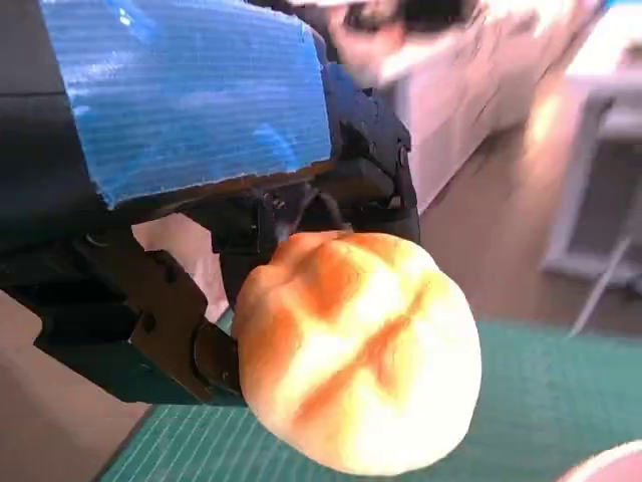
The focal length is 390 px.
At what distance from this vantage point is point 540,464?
22.9 centimetres

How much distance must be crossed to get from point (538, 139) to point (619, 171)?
153.8 cm

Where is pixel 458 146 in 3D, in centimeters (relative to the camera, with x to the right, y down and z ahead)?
(69.9, -48.9, 197.1)

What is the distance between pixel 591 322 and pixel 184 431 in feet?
4.43

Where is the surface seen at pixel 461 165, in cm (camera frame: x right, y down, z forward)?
(77.4, -42.6, 213.8)

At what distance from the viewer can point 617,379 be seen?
273 mm

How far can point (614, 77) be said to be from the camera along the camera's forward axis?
33.09 inches

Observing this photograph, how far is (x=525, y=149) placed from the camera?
240.9 cm

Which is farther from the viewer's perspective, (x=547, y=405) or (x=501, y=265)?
(x=501, y=265)

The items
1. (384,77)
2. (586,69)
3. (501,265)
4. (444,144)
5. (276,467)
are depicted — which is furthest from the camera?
(444,144)

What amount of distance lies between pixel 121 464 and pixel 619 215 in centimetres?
146.3

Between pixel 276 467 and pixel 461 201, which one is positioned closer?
pixel 276 467

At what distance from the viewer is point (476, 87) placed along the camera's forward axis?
6.225 ft

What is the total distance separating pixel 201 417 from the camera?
275 millimetres

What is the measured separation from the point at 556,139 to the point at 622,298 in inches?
61.60

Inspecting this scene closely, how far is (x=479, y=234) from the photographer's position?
167.2 centimetres

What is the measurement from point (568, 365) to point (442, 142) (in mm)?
1616

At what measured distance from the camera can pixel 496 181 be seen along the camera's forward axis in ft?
6.83

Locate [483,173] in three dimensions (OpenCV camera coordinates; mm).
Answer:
(909, -391, 2183)

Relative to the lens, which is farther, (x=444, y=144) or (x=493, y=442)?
(x=444, y=144)

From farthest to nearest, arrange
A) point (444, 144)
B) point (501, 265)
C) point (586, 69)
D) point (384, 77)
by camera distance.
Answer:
1. point (444, 144)
2. point (501, 265)
3. point (384, 77)
4. point (586, 69)

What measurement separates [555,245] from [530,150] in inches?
48.10

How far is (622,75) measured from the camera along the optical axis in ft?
2.72
